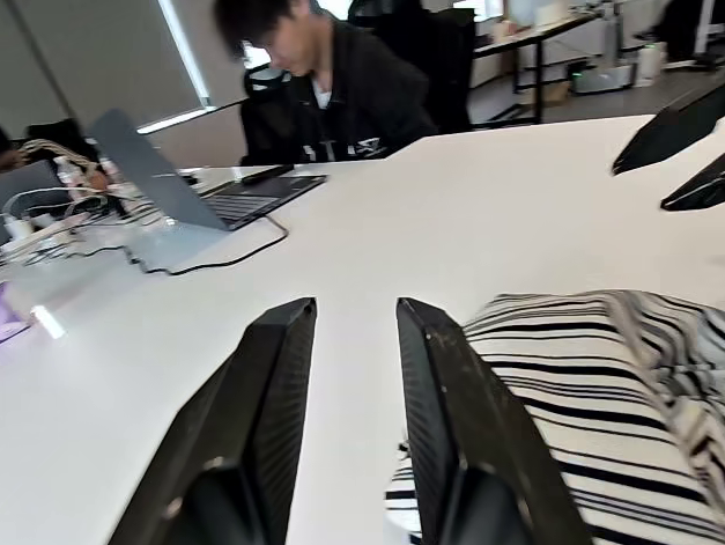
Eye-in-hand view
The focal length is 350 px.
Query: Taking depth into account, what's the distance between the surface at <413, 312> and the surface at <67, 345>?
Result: ~520 mm
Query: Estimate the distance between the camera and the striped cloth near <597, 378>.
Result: ~183 mm
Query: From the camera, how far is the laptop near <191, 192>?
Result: ~607 mm
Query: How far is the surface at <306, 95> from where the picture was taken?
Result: ~983 mm
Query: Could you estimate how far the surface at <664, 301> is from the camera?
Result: ~218 mm
